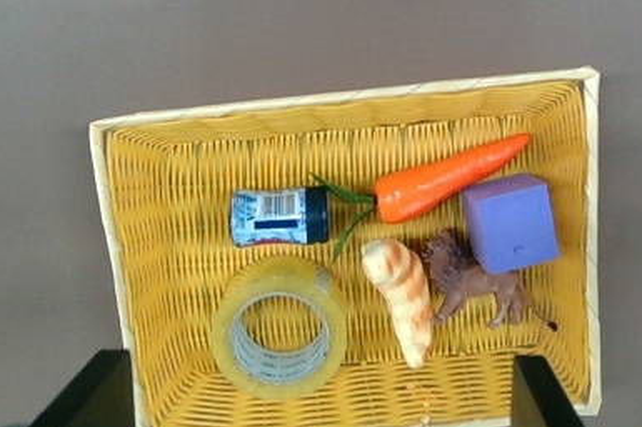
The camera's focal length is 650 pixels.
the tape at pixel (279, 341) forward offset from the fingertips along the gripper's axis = 40 cm
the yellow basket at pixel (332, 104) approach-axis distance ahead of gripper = 32 cm
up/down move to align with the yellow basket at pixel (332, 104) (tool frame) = up by 5 cm
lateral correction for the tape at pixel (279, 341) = left
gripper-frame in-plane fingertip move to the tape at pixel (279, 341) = left by 7 cm; down by 17 cm
